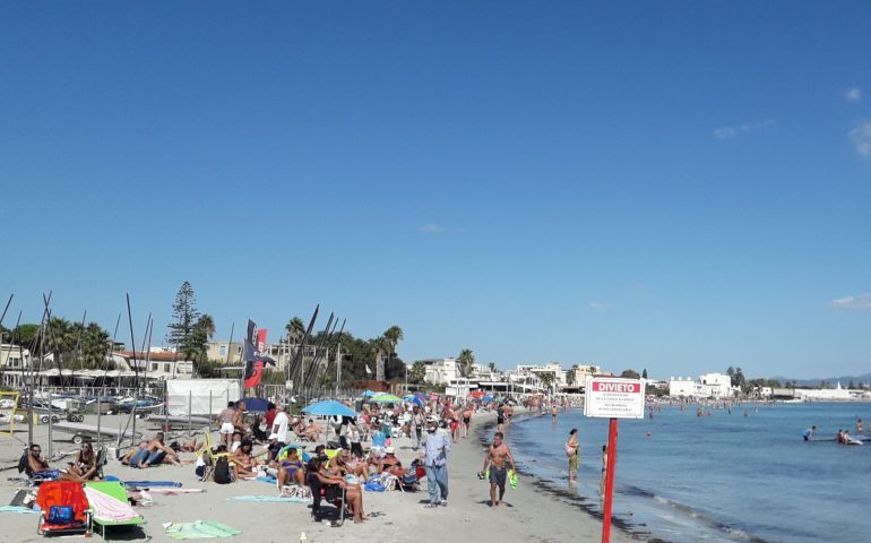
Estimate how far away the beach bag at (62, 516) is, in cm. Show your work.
Edge pixels: (47, 515), (74, 515)
True span ~ 36.5 cm
Apparent span = 74 - 47 = 27 px
Focal length ~ 800 px
Distance from the camera = focal length * true span / apparent span = 800 * 36.5 / 27 = 1081.5 cm
